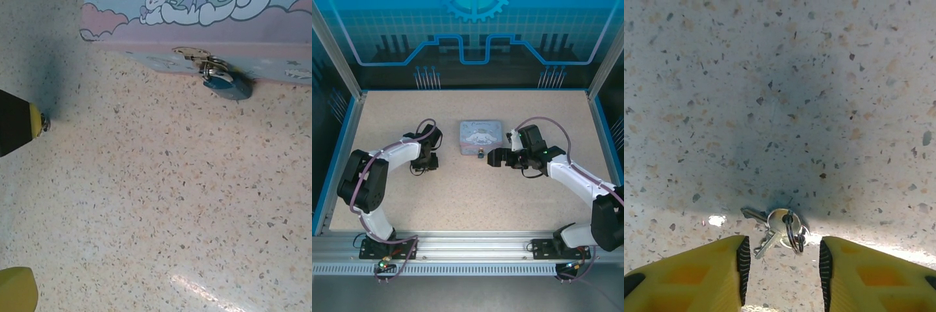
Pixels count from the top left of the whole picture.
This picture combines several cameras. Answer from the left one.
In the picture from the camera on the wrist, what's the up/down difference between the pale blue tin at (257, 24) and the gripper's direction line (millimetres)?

Up 70 mm

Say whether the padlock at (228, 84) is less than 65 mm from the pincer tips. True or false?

False

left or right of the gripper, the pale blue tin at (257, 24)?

Right

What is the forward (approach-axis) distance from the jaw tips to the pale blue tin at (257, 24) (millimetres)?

78 mm

